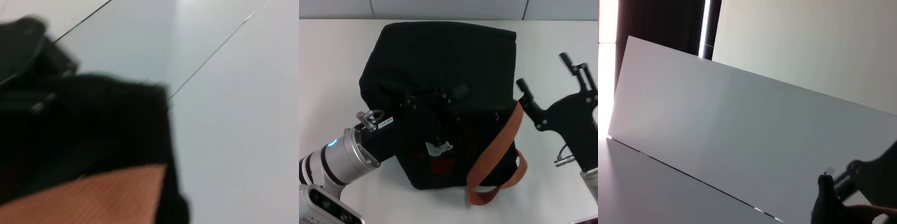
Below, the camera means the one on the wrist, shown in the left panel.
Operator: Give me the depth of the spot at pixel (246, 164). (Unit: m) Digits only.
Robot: 0.625
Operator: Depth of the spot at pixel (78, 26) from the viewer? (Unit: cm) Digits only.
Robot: 91.8
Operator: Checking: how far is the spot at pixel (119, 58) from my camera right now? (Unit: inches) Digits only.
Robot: 32.5
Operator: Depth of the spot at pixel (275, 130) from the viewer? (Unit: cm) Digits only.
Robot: 66.3
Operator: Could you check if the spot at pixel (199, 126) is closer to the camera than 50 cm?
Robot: no
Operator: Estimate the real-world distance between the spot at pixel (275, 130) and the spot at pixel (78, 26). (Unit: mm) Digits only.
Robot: 599
